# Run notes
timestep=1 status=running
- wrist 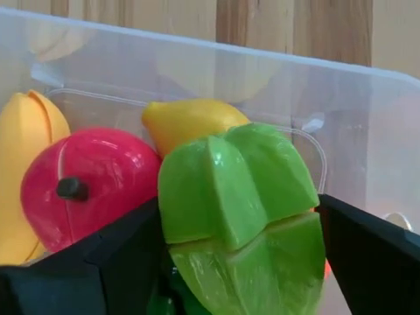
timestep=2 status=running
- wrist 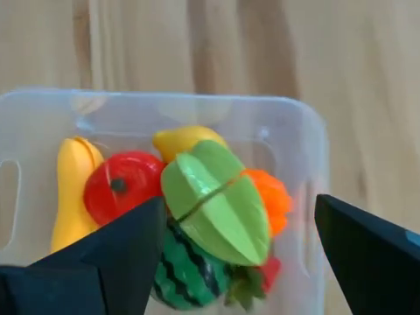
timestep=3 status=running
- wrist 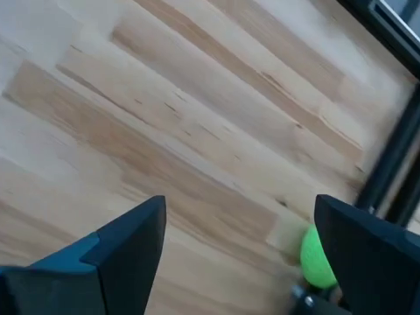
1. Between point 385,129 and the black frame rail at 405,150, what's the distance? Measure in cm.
3.6 cm
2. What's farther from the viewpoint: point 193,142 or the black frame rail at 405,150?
The black frame rail at 405,150
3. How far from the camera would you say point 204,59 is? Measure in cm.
28.6 cm
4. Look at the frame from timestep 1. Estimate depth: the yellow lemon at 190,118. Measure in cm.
11.8 cm
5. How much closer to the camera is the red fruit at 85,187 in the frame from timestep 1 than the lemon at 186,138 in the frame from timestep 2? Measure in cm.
7.7 cm
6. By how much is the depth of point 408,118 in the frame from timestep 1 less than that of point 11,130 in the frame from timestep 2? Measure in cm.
9.1 cm
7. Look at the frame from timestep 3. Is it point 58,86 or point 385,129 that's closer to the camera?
Point 58,86
